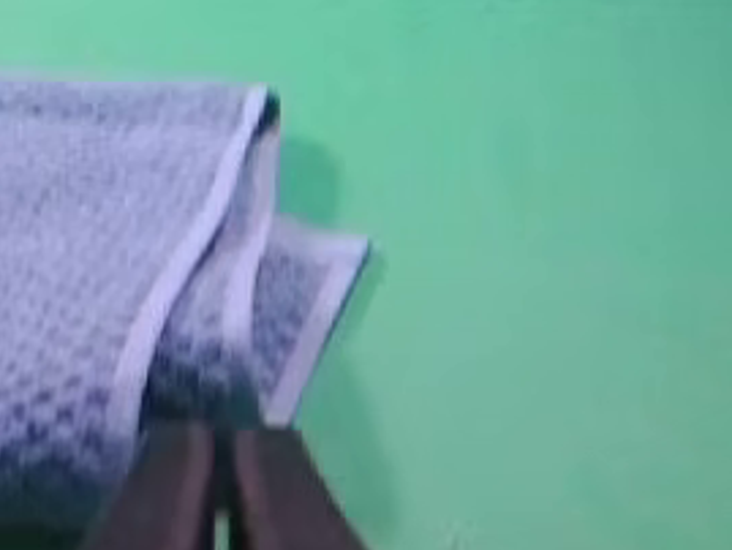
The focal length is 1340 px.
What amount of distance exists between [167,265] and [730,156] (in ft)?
0.677

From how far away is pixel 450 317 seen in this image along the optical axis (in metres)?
0.384

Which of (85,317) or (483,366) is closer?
(85,317)

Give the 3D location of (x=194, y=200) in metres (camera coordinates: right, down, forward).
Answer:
(-0.049, -0.021, 0.385)

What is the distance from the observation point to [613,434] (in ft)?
1.149

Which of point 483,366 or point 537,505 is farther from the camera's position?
point 483,366

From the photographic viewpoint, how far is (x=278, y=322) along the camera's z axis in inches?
14.58

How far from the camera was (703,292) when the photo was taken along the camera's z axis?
39.7cm

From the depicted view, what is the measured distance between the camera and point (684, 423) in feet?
1.161

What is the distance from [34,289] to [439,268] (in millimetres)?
123

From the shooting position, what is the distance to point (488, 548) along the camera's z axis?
319 mm

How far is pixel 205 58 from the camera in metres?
0.507

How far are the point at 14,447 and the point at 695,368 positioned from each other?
18.0 centimetres

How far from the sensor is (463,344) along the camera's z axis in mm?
375

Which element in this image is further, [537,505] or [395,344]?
[395,344]

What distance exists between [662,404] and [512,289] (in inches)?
2.23

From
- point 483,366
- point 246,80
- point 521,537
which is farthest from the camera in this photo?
point 246,80

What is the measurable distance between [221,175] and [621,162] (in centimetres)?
13.9

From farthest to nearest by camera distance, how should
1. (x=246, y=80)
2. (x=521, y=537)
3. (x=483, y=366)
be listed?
(x=246, y=80) → (x=483, y=366) → (x=521, y=537)

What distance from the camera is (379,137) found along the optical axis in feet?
1.520

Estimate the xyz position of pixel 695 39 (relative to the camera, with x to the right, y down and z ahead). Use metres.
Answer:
(0.125, -0.091, 0.525)

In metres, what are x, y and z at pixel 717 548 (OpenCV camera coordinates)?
(0.078, 0.060, 0.322)

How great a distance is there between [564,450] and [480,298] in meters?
0.062
